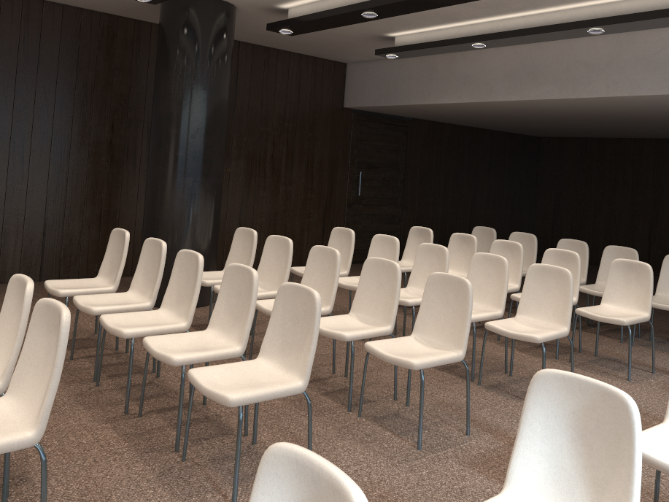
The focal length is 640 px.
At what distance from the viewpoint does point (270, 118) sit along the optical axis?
8908mm

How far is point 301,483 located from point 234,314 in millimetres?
2484

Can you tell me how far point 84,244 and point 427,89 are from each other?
4759 mm

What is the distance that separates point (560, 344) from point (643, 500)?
9.83 feet

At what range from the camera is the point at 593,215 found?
1251 cm

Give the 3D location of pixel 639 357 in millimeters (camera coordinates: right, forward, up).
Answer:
(2765, 6090, -940)

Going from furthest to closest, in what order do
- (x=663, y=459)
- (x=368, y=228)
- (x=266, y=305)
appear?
1. (x=368, y=228)
2. (x=266, y=305)
3. (x=663, y=459)

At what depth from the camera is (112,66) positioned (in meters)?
7.36

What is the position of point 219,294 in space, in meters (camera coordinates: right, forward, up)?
(-0.70, 4.01, -0.26)

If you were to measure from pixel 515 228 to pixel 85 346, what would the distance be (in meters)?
9.81

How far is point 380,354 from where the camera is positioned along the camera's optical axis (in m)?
3.90

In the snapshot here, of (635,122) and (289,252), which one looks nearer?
(289,252)

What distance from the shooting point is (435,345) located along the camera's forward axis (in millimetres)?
4132

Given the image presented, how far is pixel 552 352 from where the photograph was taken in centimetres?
603

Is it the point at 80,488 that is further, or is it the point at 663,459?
the point at 80,488

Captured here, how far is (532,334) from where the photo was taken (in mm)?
4564

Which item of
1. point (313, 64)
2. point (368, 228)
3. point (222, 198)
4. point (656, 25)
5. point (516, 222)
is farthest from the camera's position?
point (516, 222)

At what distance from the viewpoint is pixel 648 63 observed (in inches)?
245

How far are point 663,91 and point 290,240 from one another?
155 inches

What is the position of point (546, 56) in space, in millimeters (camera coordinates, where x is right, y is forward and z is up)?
(2416, 7071, 2199)

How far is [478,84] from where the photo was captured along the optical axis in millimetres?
7796

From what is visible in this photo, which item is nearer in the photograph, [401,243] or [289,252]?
[289,252]

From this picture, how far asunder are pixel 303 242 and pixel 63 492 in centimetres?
676
